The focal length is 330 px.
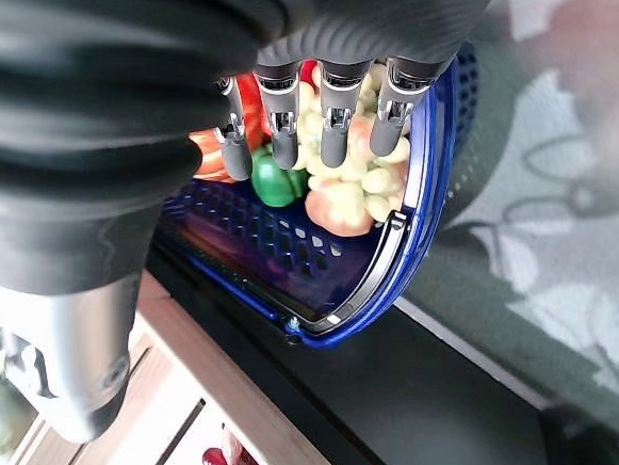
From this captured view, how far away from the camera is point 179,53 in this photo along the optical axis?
49mm

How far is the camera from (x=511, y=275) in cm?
55.7

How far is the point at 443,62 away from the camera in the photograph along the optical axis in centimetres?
10.6

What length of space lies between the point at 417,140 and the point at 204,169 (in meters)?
0.316

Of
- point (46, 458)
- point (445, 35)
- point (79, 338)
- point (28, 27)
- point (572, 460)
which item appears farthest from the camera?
point (572, 460)

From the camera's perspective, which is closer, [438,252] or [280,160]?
[280,160]

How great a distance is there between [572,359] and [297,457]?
52.1 cm

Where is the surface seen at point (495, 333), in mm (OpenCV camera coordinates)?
(334, 181, 602)

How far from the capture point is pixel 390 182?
0.315 meters

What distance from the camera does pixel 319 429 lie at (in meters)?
0.289

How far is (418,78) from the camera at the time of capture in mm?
123

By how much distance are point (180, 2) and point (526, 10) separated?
53.8 cm

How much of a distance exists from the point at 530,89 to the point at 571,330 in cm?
37.2

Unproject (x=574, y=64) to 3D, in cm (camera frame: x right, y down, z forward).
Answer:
(32.9, -20.8, 42.7)

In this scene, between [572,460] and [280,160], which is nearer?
[280,160]

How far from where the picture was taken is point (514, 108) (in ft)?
1.551

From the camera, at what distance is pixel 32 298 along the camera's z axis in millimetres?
56

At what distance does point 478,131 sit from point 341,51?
0.491 m

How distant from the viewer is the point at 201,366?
0.289 metres

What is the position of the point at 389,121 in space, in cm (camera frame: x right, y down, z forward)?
(3.7, -5.1, 15.6)

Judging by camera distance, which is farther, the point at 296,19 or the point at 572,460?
the point at 572,460

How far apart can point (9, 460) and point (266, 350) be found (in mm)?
345

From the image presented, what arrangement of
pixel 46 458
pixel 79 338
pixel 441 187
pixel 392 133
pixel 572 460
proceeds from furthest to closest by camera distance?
pixel 572 460, pixel 46 458, pixel 441 187, pixel 392 133, pixel 79 338
